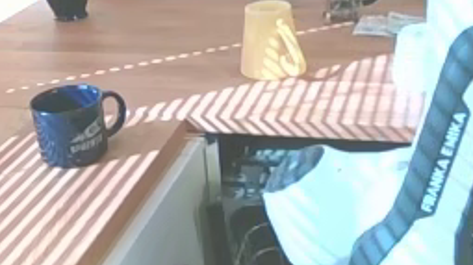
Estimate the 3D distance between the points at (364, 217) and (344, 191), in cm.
4.7
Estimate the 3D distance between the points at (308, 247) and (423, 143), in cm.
18.0
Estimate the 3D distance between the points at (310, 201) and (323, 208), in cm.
1.4
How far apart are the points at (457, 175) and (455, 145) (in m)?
0.024
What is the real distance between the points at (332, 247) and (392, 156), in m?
0.101
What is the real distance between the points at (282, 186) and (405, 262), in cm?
14.5
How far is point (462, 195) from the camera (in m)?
0.558
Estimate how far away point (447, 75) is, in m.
0.542
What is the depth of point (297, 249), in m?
0.690
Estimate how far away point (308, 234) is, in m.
0.678
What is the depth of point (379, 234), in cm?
58.5
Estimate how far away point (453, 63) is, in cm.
54.0
